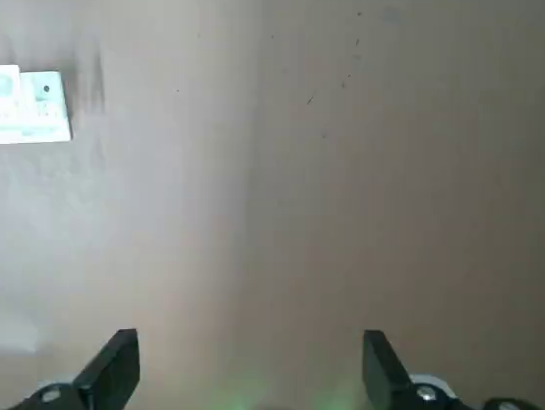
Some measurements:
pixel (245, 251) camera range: 61.2cm.
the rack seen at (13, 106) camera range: 47.9cm.
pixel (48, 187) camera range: 59.7cm.
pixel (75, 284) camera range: 64.0cm.
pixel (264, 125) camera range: 56.0cm.
